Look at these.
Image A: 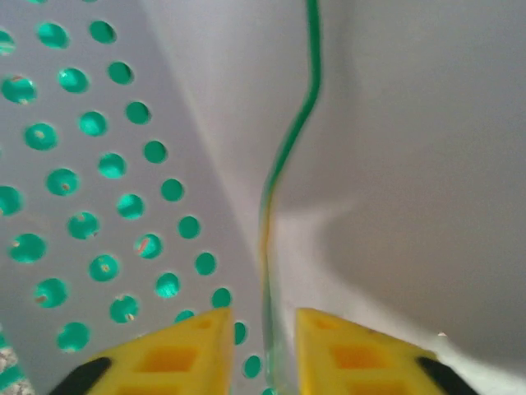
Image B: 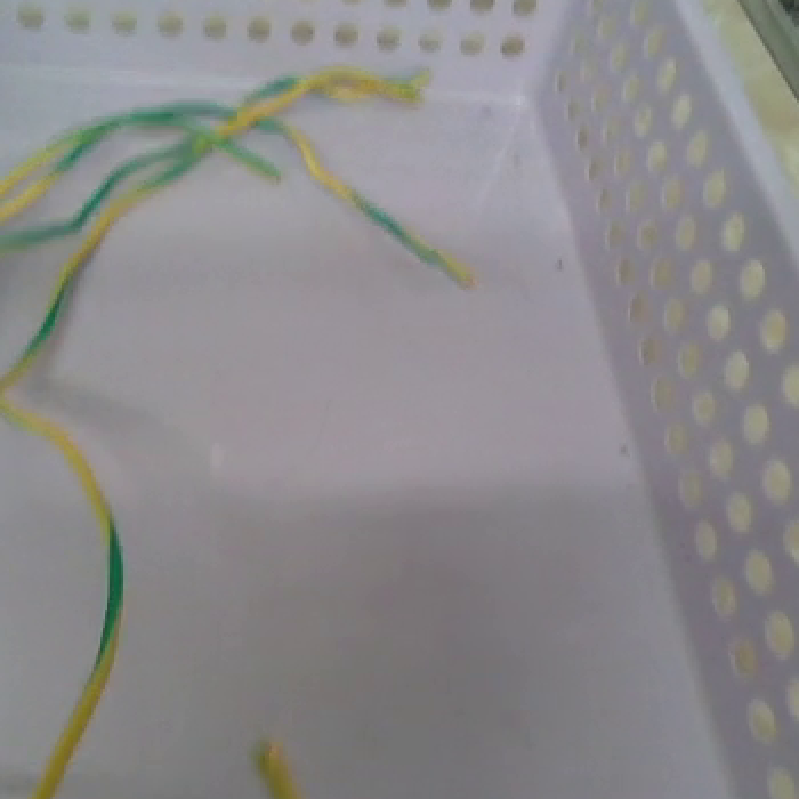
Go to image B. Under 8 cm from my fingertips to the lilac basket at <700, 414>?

no

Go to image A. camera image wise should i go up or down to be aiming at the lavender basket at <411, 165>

In the camera picture, the jaws need to travel toward the lavender basket at <411, 165> by going up.

